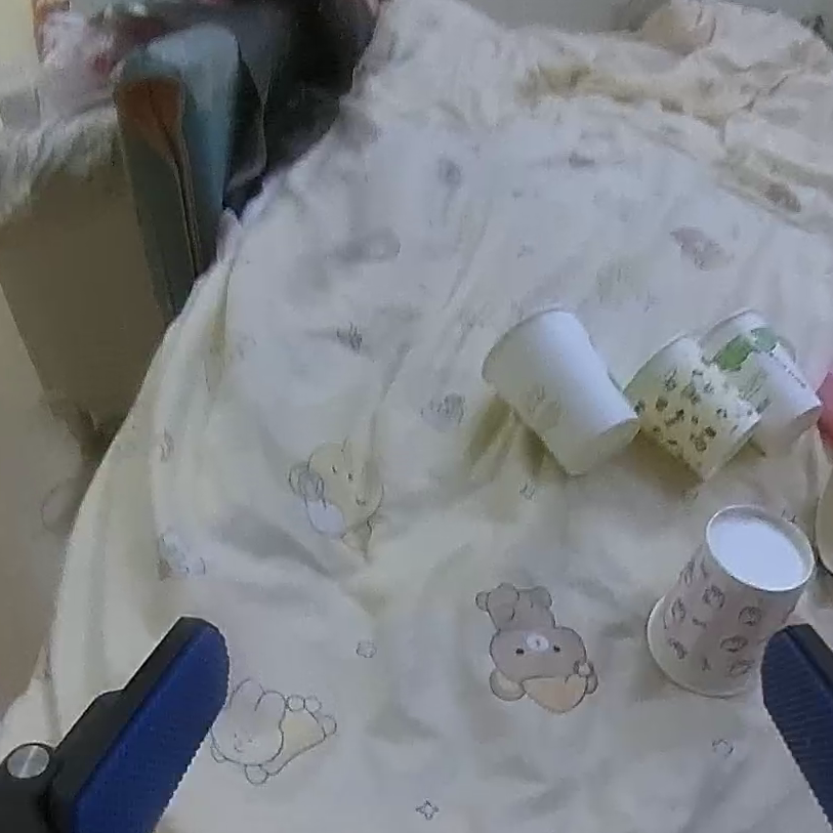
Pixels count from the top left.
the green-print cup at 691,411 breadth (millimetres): 74
